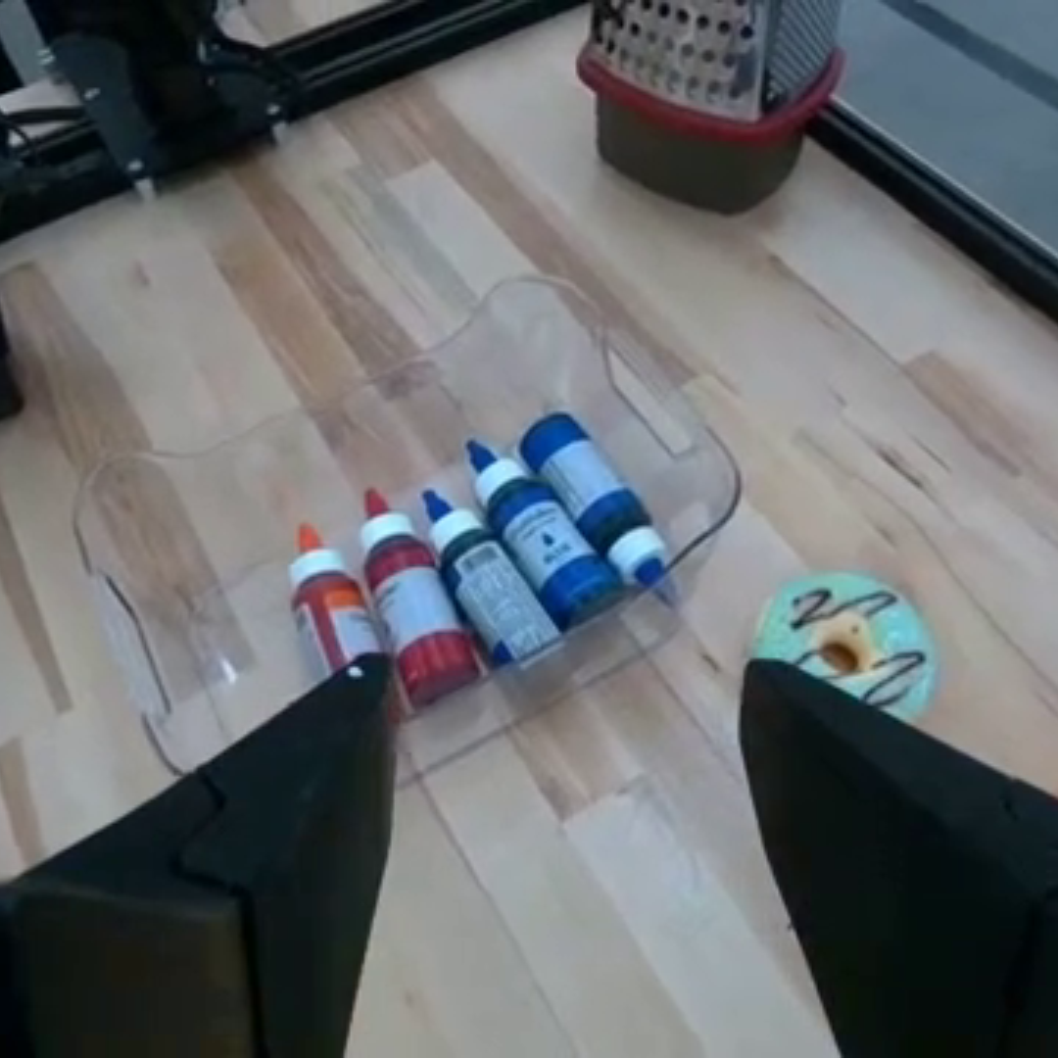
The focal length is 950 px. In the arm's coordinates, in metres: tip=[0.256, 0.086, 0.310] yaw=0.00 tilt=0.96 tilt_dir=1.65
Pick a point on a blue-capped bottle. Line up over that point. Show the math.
Blue-capped bottle: pixel (562, 456)
Spot straight below the gripper: (600, 1036)
Gap right in the picture ~ -0.002 m
Gap up in the picture ~ 0.263 m
Picture right, in the arm's axes = (cos(yaw), sin(yaw)) = (cos(0.00), sin(0.00)) = (1.000, 0.000)
Picture up, in the arm's axes = (-sin(yaw), cos(yaw)) = (0.000, 1.000)
Move = gap right * picture right + gap up * picture up = -0.002 * (1.000, 0.000) + 0.263 * (0.000, 1.000) = (-0.002, 0.263) m
Goal = tip + move = (0.256, 0.086) + (-0.002, 0.263) = (0.254, 0.349) m
Length of the move = sqrt((-0.002)**2 + 0.263**2) = 0.263 m
Lined up to begin with (within 0.02 m)? 0.263 >= 0.02, so no
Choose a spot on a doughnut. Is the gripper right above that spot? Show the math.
Doughnut: pixel (839, 627)
Spot straight below the gripper: (600, 1036)
Gap right in the picture ~ 0.121 m
Gap up in the picture ~ 0.164 m
Picture right, in the arm's axes = (cos(yaw), sin(yaw)) = (cos(0.00), sin(0.00)) = (1.000, 0.000)
Picture up, in the arm's axes = (-sin(yaw), cos(yaw)) = (0.000, 1.000)
Move = gap right * picture right + gap up * picture up = 0.121 * (1.000, 0.000) + 0.164 * (0.000, 1.000) = (0.121, 0.164) m
Goal = tip + move = (0.256, 0.086) + (0.121, 0.164) = (0.377, 0.250) m
Length of the move = sqrt(0.121**2 + 0.164**2) = 0.204 m
Lined up (within 0.02 m)? 0.204 >= 0.02, so no
